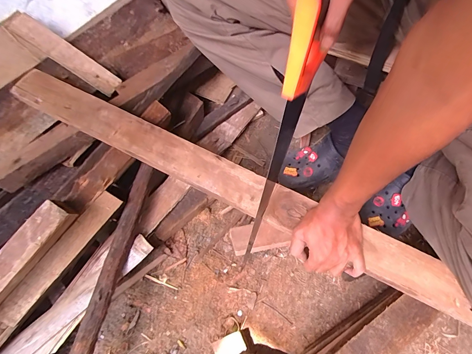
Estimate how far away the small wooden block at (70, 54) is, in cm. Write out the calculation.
Edges: (10, 16), (115, 89)
Actual span: about 26.7 cm
Span in pixels = sqrt((115 - 10)^2 + (89 - 16)^2) = 128 px
Focal length: about 290 px
Distance = focal length * actual span / span in pixels = 290 * 26.7 / 128 = 60.5 cm
